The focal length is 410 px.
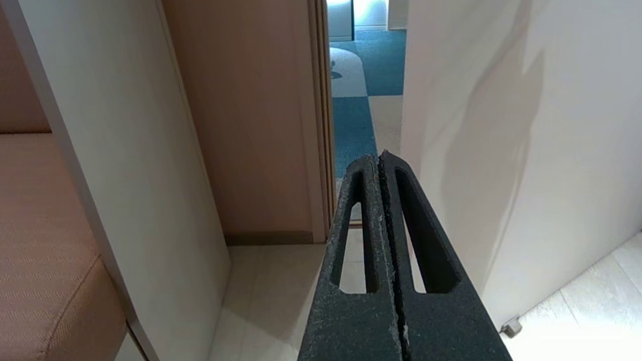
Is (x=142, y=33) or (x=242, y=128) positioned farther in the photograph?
(x=242, y=128)

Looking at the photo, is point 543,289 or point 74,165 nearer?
point 74,165

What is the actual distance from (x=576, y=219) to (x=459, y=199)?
0.428 meters

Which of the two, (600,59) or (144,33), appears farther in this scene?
(144,33)

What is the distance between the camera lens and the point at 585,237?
2.986ft

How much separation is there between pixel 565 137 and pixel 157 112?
28.29 inches

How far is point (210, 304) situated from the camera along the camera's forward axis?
0.996 metres

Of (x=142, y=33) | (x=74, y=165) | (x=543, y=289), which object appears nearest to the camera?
(x=74, y=165)

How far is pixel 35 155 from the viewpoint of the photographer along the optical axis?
854 millimetres

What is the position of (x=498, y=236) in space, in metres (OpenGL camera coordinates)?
(0.304, -0.096, -0.689)

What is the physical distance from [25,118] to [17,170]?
20.6 cm

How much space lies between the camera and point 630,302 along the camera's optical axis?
962 millimetres

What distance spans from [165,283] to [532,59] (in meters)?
0.708

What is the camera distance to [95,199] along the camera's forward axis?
1.930 ft

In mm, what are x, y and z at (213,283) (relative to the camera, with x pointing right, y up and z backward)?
(-263, -254, -1024)

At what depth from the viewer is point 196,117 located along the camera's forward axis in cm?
100.6

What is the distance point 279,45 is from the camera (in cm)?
90.1

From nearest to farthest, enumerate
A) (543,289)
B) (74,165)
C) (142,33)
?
(74,165) → (142,33) → (543,289)

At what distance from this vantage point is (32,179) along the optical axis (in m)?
0.799

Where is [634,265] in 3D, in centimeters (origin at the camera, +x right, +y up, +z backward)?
(82.7, -22.4, -103.5)

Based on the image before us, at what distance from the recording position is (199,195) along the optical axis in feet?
3.185

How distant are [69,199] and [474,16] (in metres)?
0.713

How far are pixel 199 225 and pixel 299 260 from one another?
1.016 feet
